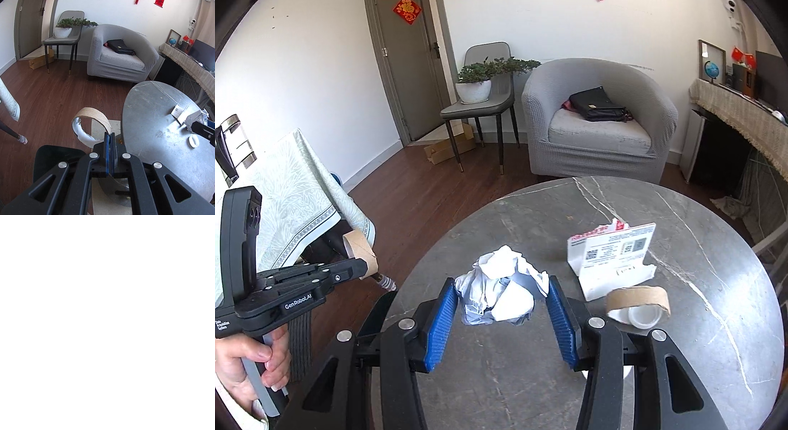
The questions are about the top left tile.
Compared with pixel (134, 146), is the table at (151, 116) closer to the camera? no
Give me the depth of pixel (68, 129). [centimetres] 69.5
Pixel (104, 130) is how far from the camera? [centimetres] 75.9
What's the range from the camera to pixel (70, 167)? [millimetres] 67
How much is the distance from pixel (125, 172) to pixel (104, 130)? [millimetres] 707
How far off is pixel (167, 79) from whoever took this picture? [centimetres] 143.8
